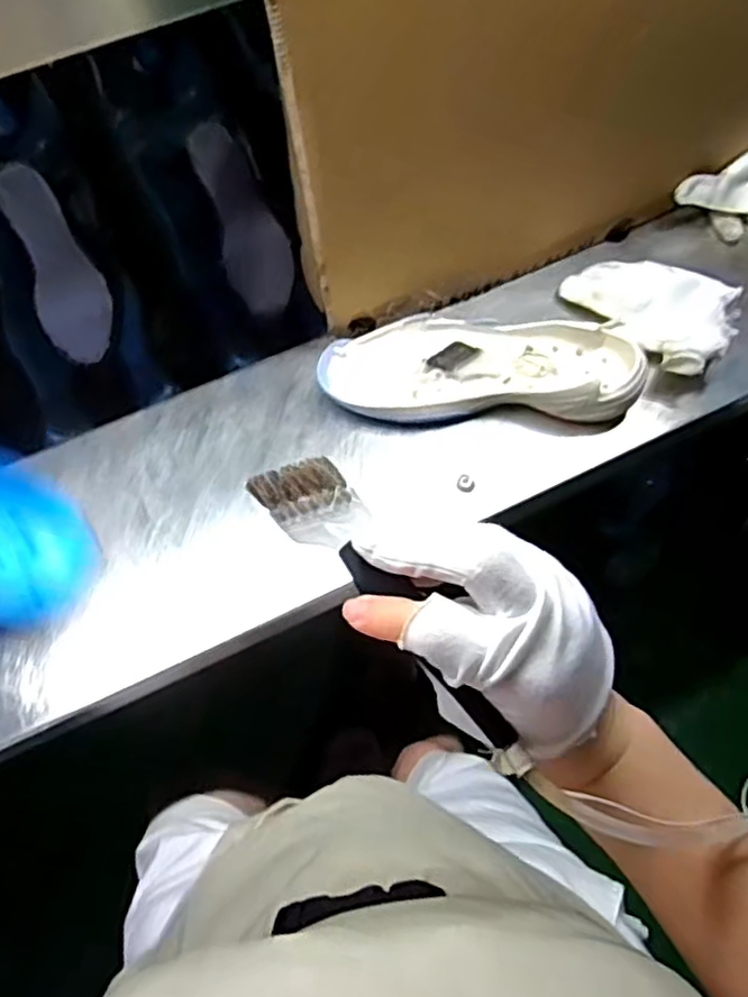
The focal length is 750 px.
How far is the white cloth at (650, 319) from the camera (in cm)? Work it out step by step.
Edges: (562, 282), (730, 342)
Physical size: about 16.9 cm
Apparent size = sqrt((730 - 562)^2 + (342 - 282)^2) = 178 px
Depth = focal length * physical size / apparent size = 750 * 16.9 / 178 = 71.2 cm
